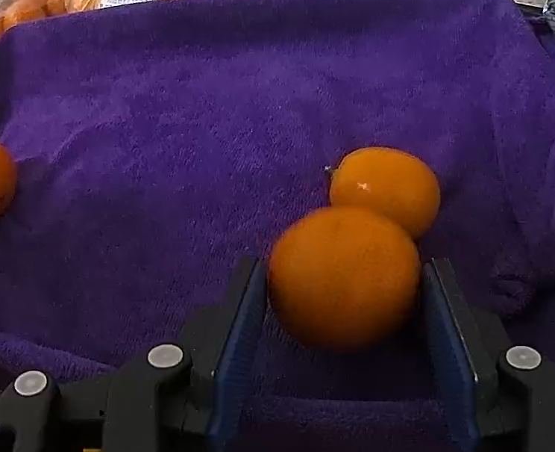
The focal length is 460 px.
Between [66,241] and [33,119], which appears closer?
[66,241]

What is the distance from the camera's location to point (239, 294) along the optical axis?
0.343 feet

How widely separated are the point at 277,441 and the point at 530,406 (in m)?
0.059

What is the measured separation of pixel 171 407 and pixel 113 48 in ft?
0.795

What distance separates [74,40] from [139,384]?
256 mm

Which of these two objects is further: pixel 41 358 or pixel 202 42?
pixel 202 42

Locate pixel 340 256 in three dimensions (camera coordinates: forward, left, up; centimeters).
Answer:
(10.9, -1.5, -0.7)

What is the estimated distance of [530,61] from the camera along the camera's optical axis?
15.5 centimetres

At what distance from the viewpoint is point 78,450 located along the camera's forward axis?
0.074 metres

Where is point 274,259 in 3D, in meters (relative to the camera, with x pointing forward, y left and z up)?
(0.120, 0.001, -0.009)

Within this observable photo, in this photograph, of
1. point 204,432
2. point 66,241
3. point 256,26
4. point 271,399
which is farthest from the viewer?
point 256,26

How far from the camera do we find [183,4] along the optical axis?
237 millimetres

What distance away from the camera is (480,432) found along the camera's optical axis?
66 millimetres

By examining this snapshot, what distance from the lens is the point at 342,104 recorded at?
202 mm

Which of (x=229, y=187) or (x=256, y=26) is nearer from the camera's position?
(x=229, y=187)

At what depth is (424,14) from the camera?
0.674 ft

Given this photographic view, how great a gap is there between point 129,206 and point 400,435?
0.142 meters

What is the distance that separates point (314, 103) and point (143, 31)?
0.122m

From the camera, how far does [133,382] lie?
2.99 inches

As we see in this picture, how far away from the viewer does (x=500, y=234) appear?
0.146m

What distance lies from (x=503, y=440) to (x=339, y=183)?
0.319 feet

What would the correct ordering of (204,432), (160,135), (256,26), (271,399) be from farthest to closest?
(256,26) > (160,135) > (271,399) > (204,432)

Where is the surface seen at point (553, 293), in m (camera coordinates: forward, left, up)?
(0.120, -0.082, -0.023)
